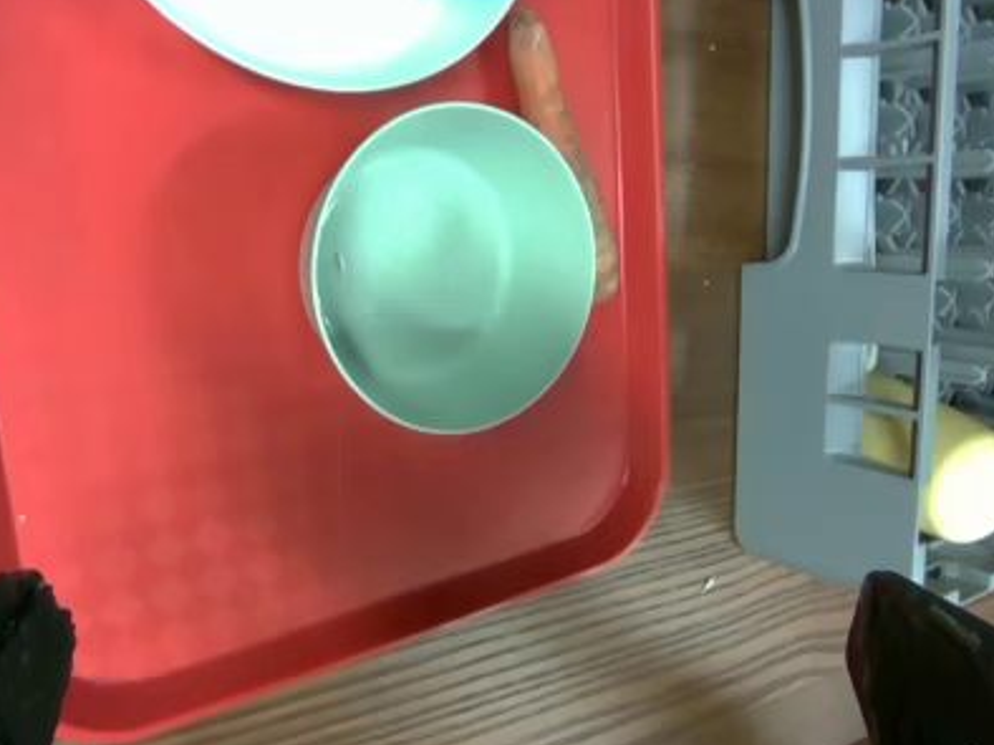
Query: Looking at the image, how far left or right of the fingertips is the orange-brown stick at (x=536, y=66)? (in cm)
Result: 3.1 cm right
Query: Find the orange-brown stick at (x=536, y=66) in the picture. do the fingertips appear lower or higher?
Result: lower
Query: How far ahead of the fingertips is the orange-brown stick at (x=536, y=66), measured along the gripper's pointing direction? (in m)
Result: 0.281 m
